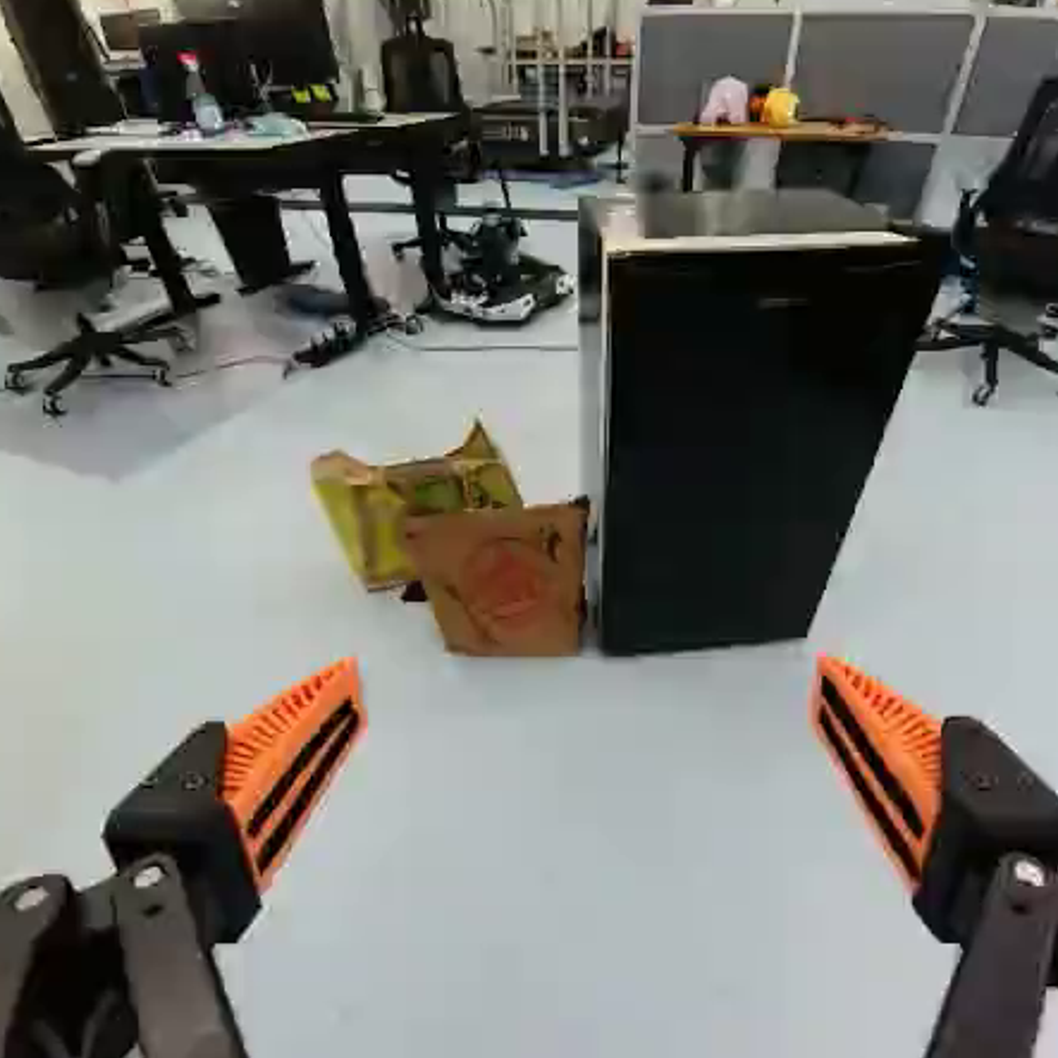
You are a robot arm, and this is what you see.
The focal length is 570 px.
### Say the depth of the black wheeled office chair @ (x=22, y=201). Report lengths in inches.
70.4 inches

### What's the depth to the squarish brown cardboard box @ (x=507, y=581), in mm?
1156 millimetres

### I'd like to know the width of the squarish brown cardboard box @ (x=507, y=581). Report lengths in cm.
31.8 centimetres

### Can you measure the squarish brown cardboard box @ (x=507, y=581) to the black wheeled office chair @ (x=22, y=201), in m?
2.137 metres

